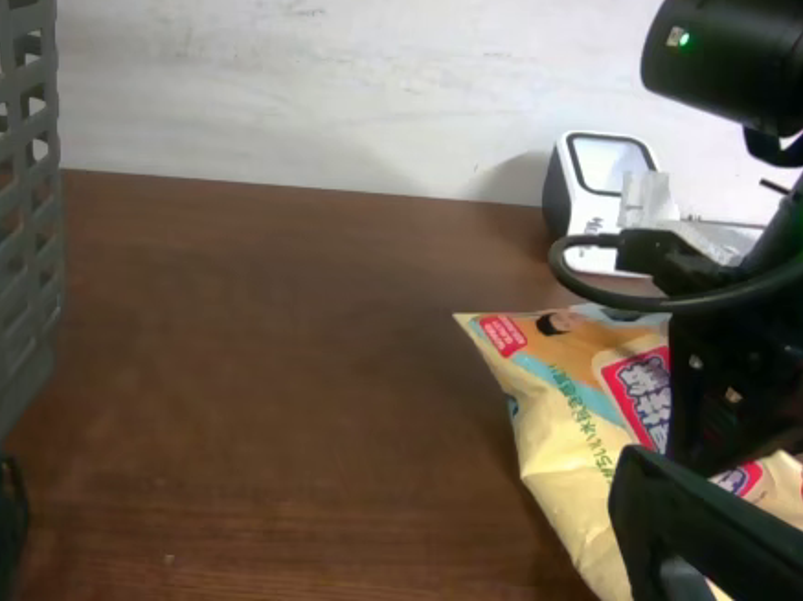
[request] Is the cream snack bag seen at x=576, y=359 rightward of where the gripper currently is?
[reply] Yep.
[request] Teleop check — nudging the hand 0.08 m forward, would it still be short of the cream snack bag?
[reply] Yep.
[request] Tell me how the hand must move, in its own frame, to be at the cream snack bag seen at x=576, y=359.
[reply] Right: 0.135 m, then down: 0.110 m, then forward: 0.195 m.
